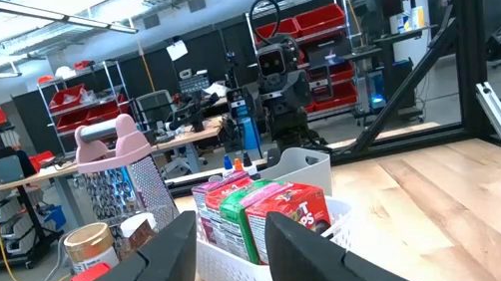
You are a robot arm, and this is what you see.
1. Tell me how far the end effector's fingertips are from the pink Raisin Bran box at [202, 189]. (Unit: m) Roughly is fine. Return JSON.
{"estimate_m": 0.31}
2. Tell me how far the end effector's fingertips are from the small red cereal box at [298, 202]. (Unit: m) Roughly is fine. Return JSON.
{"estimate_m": 0.22}
